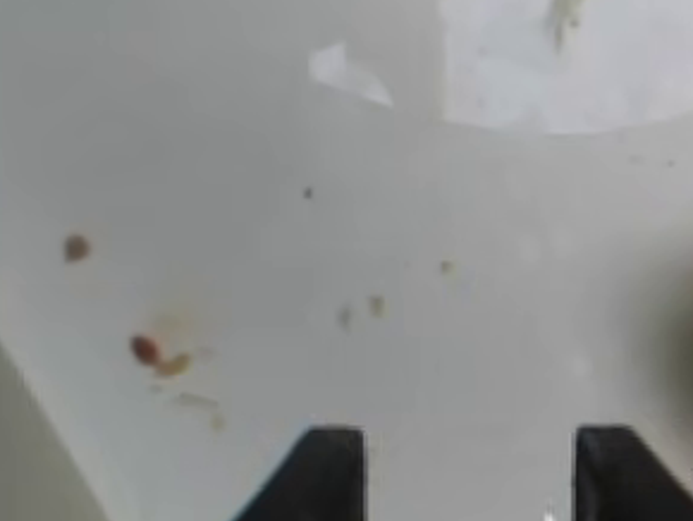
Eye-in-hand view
<question>Check: point [137, 448] nearer than 18 inches to camera? Yes or no?</question>
<answer>yes</answer>
<question>How much greater is the camera distance to point [510, 488] than to point [359, 113] in inches? Tell me briefly.</question>
<answer>1.4 inches.</answer>
<question>Quick one: depth of point [132, 189] in inches? Answer in a sentence.</question>
<answer>I'd say 6.9 inches.</answer>
